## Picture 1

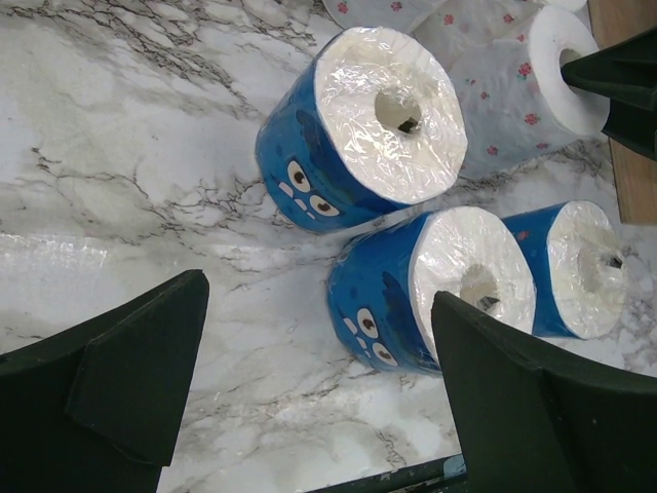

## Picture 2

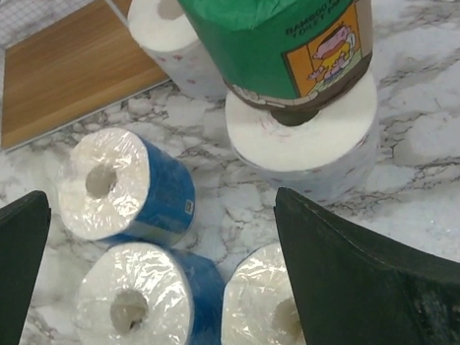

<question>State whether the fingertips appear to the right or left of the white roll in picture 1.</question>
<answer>left</answer>
